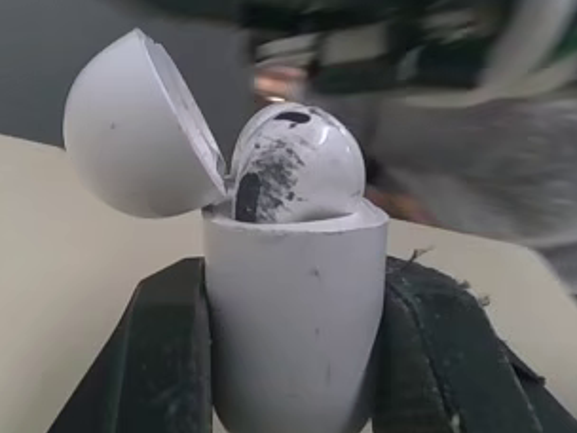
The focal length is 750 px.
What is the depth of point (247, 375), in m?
0.080
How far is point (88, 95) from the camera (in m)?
0.080
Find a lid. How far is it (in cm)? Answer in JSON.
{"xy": [143, 126], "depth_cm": 7.8}
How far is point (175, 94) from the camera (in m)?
0.081
